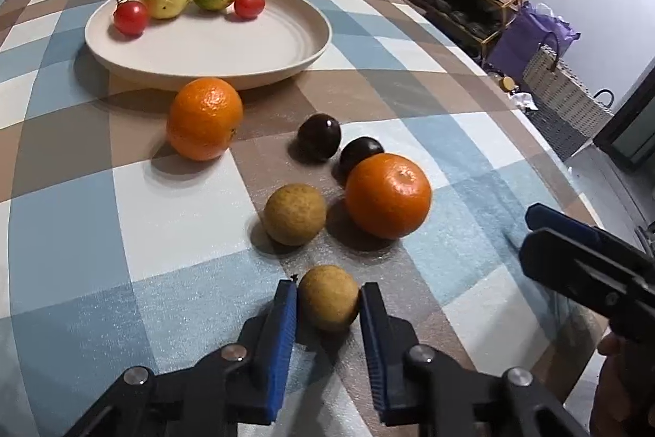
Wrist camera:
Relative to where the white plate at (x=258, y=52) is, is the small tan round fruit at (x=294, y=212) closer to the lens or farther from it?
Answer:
closer
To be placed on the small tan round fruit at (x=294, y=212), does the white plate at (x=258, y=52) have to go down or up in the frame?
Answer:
down
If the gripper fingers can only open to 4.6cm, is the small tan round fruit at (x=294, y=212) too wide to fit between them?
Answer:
no
